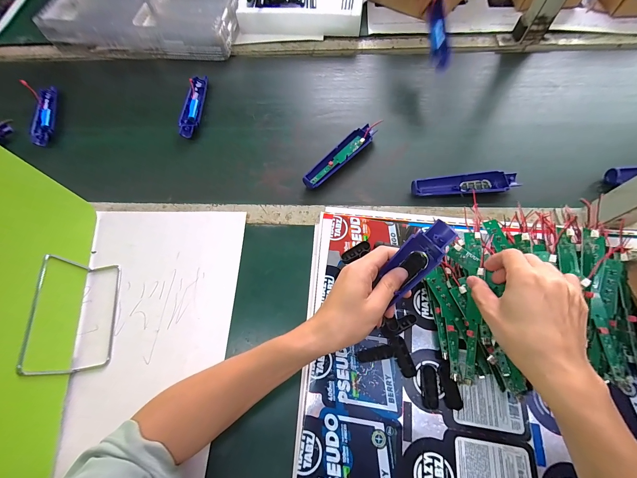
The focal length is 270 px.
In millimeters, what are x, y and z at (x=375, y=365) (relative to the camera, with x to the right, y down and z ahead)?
(73, 162, 348)

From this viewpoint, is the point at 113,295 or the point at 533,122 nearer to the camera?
the point at 113,295

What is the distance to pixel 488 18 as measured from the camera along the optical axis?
2.140ft

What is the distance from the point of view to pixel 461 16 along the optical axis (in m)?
0.656

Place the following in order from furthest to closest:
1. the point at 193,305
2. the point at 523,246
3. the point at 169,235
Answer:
the point at 169,235 → the point at 193,305 → the point at 523,246

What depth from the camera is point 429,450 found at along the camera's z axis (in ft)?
1.016

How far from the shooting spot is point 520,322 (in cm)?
25.1

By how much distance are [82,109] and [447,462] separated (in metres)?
0.916

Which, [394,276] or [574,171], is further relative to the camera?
[574,171]

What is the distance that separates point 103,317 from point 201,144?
33.8cm

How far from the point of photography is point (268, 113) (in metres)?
0.563

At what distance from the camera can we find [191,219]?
455 millimetres

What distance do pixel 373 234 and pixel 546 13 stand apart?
1.979 ft

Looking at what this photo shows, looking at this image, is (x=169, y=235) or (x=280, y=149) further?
(x=280, y=149)

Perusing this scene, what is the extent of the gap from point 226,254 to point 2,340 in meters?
0.245

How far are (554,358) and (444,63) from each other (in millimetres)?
497

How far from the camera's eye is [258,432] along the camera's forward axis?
1.107ft

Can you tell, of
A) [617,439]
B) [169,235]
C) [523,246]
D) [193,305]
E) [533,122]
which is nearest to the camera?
[617,439]

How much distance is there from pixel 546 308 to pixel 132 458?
15.84 inches

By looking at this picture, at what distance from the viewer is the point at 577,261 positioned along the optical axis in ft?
1.084

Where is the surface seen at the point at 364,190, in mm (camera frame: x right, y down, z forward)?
(79, -84, 475)

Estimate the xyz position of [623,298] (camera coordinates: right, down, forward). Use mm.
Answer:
(381, 74, 340)

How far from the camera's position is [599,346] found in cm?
31.5
